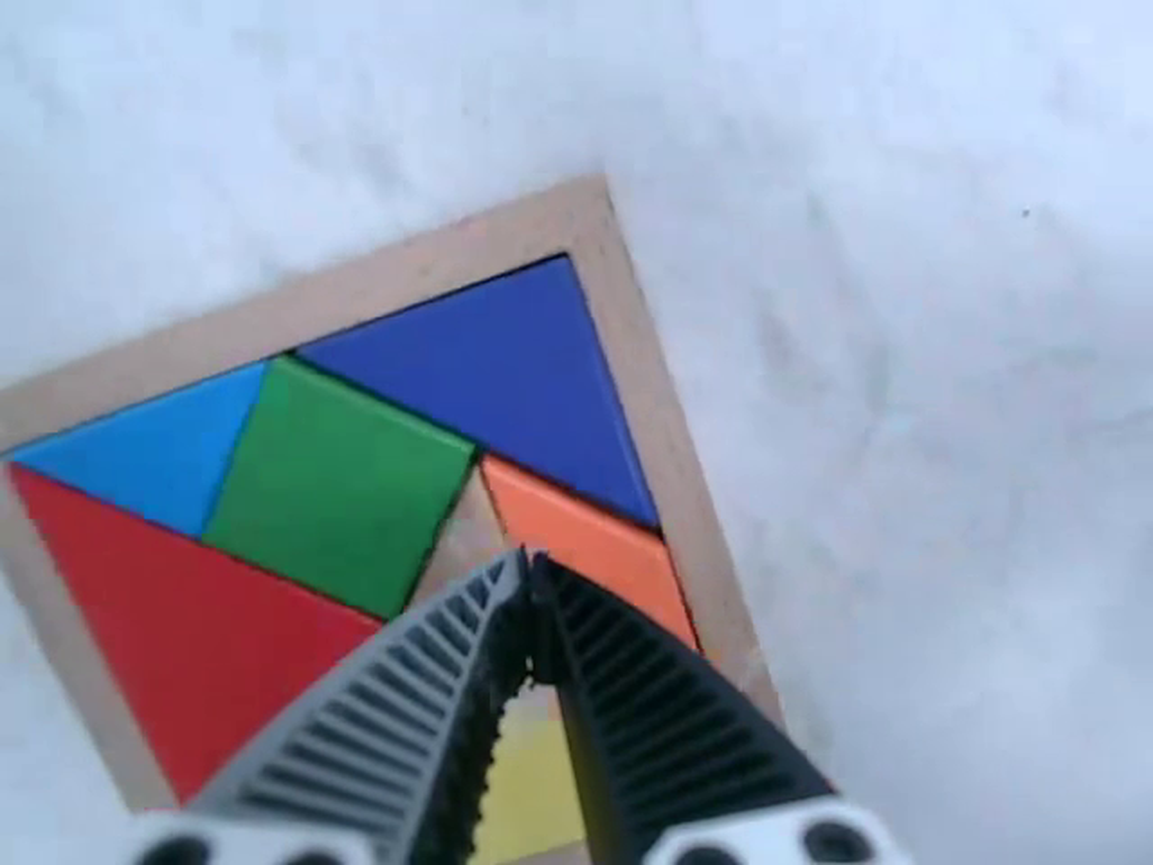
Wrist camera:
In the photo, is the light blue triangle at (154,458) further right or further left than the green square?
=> left
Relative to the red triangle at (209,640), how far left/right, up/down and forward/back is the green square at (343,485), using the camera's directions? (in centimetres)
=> right: 2.6 cm, up: 2.8 cm, back: 0.7 cm
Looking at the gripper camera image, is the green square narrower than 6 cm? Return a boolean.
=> true
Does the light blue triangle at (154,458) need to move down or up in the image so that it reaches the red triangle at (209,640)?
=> down
